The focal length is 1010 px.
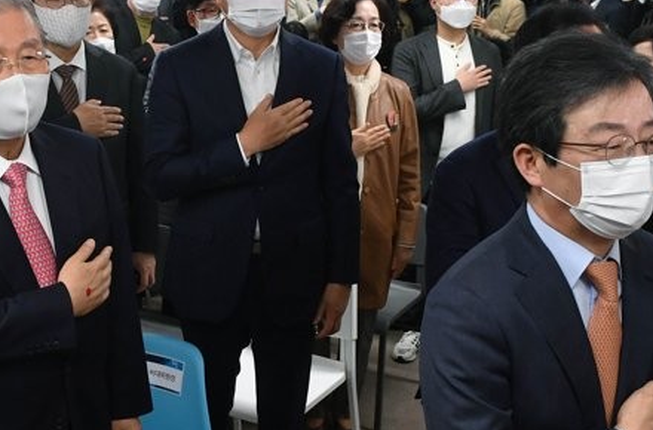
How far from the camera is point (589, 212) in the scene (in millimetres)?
1620

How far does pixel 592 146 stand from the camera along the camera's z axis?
1.61 meters

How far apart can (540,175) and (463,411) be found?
41cm

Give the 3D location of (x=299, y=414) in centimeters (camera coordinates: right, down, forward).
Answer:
(-8, 59, 300)

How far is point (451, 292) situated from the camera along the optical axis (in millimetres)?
1593

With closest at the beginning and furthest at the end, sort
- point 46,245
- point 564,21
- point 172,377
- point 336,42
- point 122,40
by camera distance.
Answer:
point 46,245, point 172,377, point 564,21, point 336,42, point 122,40

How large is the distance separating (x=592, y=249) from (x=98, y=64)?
2.30 meters

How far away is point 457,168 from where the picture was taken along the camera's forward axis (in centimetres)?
263

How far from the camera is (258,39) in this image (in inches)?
112

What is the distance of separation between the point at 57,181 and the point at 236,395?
1.48m

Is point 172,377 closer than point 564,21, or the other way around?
point 172,377

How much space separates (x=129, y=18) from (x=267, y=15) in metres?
3.01

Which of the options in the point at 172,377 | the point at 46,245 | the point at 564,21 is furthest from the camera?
the point at 564,21

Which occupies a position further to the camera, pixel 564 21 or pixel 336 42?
pixel 336 42

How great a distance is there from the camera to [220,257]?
9.06 feet

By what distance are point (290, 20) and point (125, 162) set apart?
3311 mm

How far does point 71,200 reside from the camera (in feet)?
6.68

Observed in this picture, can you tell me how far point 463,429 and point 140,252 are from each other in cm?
199

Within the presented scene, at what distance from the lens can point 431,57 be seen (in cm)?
455

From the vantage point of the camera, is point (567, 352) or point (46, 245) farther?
point (46, 245)

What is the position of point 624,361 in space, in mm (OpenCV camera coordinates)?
(471, 234, 1657)

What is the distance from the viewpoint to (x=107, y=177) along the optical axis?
2.15 meters

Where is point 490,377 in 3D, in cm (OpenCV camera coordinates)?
(24, 24, 153)
